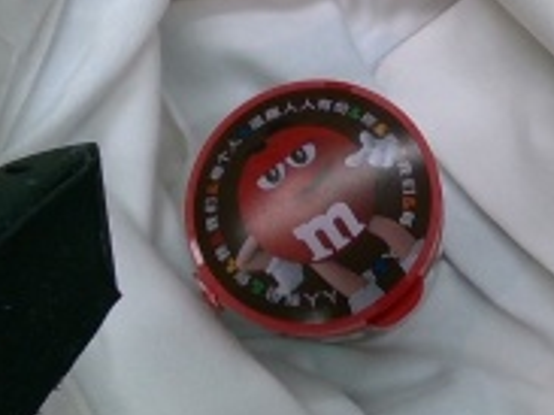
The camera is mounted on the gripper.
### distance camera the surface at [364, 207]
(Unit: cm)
~15.7 centimeters.

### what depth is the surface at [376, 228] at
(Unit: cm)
~15.6 centimeters.

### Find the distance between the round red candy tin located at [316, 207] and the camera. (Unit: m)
~0.160 meters.

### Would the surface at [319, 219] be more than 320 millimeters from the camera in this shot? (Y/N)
N.

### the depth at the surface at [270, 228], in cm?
~16.2 centimeters.

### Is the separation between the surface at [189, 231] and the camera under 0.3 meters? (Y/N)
Y.

